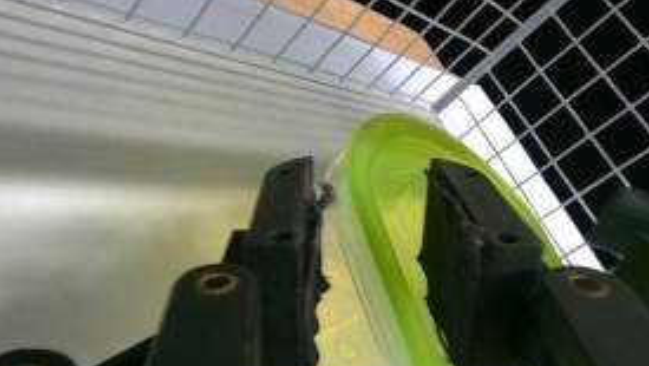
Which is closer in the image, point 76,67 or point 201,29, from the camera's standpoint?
point 76,67

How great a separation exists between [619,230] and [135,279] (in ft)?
0.526

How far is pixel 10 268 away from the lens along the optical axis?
11.8 centimetres

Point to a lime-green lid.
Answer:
[388,197]

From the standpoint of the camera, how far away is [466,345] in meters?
0.082

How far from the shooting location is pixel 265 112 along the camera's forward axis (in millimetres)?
224

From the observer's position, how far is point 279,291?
7.6 cm

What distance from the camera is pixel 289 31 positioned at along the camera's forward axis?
29.0cm

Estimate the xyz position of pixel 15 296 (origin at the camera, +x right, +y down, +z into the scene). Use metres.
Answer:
(-0.070, 0.026, 0.115)

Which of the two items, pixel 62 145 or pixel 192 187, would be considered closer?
pixel 62 145

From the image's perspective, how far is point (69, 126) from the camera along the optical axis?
0.495ft

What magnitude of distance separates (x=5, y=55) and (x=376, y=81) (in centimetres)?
21.9

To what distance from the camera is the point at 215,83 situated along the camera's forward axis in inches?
8.38

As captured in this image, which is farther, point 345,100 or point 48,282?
point 345,100

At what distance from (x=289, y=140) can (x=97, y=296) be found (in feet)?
0.376

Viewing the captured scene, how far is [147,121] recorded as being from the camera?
17.4 cm

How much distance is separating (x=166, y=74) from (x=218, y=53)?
0.126 ft

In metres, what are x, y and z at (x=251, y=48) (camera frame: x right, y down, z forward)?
(-0.035, -0.064, 0.245)
